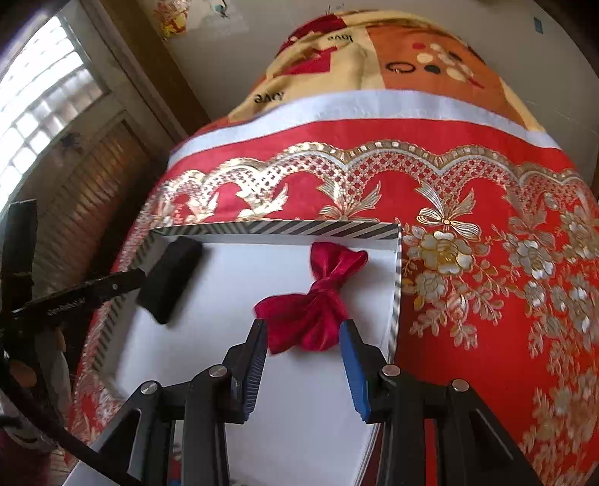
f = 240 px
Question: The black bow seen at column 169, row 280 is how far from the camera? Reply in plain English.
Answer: In this image, the depth of the black bow seen at column 169, row 280 is roughly 0.236 m.

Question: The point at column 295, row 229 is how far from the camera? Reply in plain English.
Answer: In this image, the depth of the point at column 295, row 229 is roughly 0.215 m.

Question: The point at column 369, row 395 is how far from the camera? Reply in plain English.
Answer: In this image, the depth of the point at column 369, row 395 is roughly 0.061 m.

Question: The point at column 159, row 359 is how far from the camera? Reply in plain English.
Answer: In this image, the depth of the point at column 159, row 359 is roughly 0.203 m.

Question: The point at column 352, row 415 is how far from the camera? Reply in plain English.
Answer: In this image, the depth of the point at column 352, row 415 is roughly 0.130 m.

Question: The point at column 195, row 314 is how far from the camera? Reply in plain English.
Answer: In this image, the depth of the point at column 195, row 314 is roughly 0.225 m.

